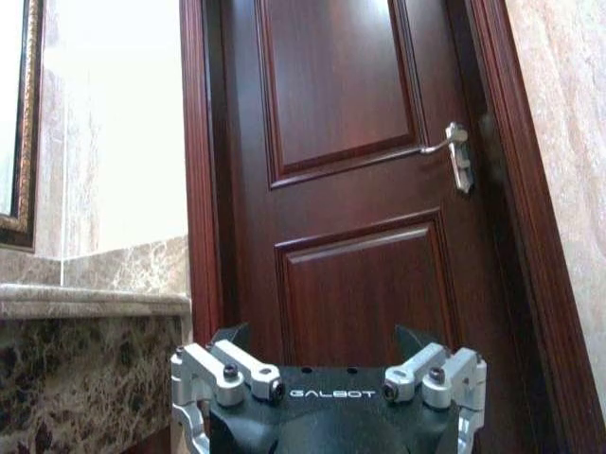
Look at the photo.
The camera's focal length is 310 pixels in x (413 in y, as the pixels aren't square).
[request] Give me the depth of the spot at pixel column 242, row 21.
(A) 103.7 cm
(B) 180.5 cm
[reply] (A) 103.7 cm
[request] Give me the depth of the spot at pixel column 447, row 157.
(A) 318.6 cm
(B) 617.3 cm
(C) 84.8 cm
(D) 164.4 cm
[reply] (C) 84.8 cm
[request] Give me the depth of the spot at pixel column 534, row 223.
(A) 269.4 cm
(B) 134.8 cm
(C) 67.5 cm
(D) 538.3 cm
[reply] (C) 67.5 cm
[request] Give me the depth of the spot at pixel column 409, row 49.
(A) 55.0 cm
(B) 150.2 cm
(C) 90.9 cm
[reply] (C) 90.9 cm
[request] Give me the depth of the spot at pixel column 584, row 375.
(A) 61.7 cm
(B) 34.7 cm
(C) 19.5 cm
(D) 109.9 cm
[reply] (A) 61.7 cm
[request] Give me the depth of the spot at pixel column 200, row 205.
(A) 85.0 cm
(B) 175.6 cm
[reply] (A) 85.0 cm
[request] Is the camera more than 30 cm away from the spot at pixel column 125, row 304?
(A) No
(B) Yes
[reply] (B) Yes
